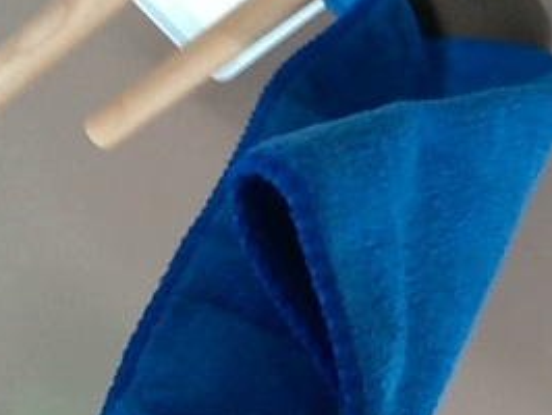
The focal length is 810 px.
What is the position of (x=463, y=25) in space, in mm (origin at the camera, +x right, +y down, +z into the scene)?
(91, -88, 379)

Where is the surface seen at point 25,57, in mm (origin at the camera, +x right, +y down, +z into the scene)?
(-82, -50, 285)

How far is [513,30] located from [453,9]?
3.1cm

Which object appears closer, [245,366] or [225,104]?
[245,366]

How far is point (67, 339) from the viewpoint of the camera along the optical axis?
57.2 centimetres

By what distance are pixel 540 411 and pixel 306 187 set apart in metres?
0.441

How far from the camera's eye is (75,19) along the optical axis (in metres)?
0.272

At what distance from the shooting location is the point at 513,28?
0.373 meters

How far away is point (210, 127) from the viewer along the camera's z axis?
1.461ft

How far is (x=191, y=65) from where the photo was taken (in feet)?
0.999

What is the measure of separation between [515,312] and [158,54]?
0.257 meters

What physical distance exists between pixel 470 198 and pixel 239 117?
0.254m

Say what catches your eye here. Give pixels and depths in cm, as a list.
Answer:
- towel (343, 254): 15.6 cm

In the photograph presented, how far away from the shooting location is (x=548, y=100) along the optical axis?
25.8cm

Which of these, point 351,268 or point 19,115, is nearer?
point 351,268

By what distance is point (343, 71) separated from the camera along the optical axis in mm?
265

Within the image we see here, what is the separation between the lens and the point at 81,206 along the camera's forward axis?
496mm

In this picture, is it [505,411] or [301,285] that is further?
[505,411]
